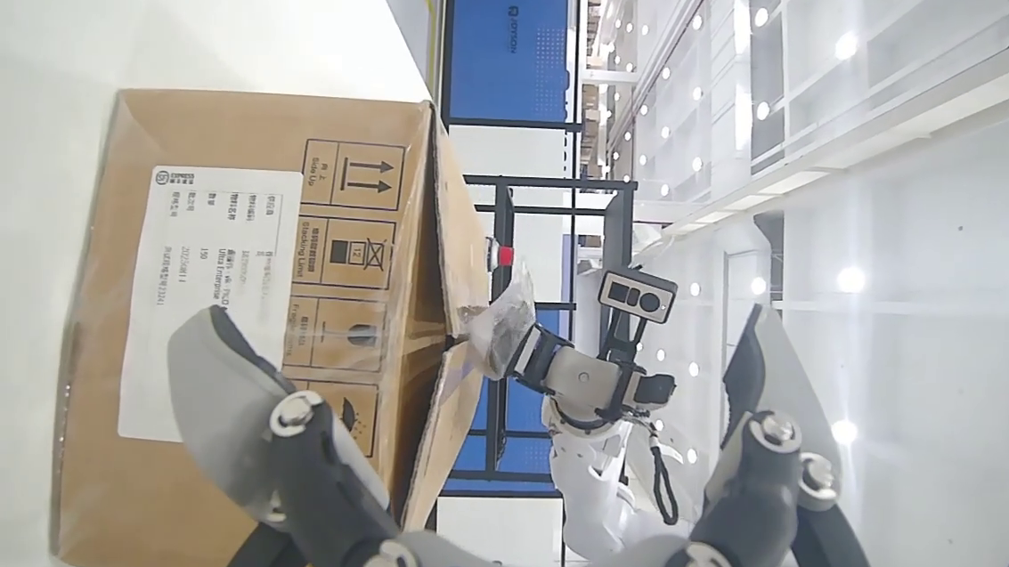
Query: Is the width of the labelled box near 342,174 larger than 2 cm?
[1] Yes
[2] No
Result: 1
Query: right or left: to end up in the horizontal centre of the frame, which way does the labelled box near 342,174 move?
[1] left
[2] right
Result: 2
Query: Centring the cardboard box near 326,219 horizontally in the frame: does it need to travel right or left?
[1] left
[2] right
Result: 2
